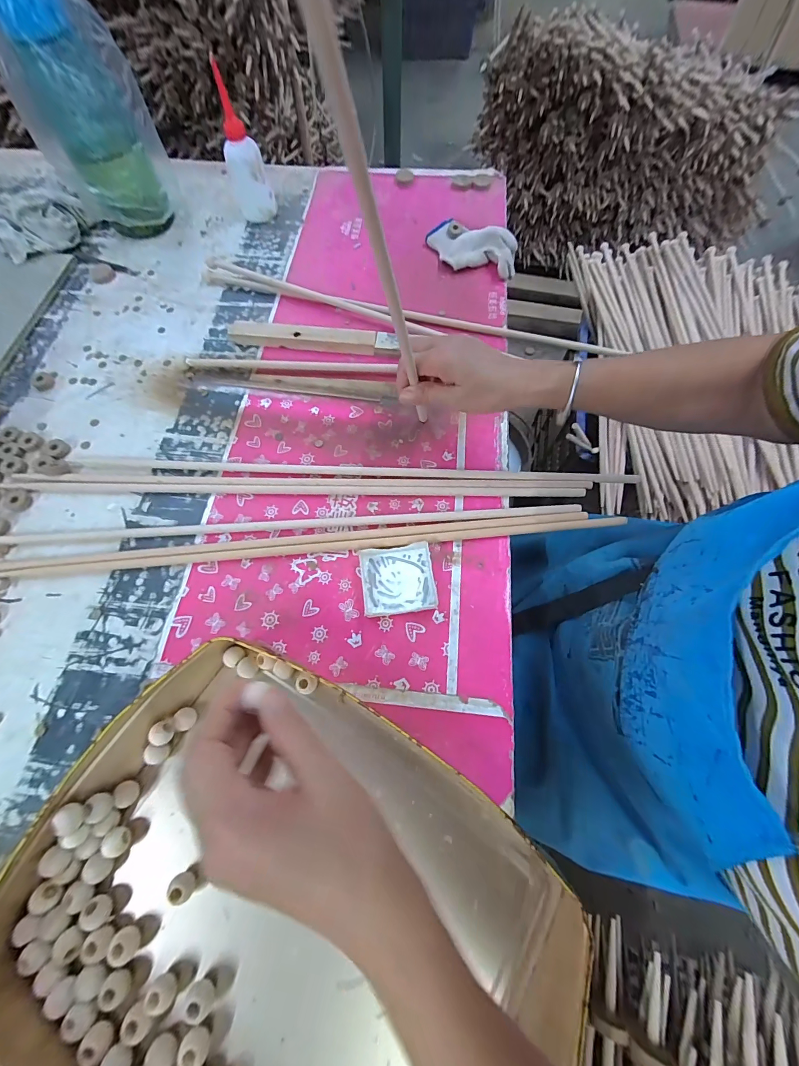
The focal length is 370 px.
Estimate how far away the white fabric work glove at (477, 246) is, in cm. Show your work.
Edges: (425, 238), (515, 256)
Physical size ≈ 15.0 cm
Size in the image = √((515 − 425)² + (256 − 238)²) = 92 px
Distance = focal length × physical size / size in the image = 370 × 15.0 / 92 = 60.3 cm
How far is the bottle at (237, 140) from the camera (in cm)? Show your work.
Edges: (210, 52), (266, 222)
Physical size ≈ 28.5 cm
Size in the image = √((266 − 210)² + (222 − 52)²) = 179 px
Distance = focal length × physical size / size in the image = 370 × 28.5 / 179 = 58.9 cm
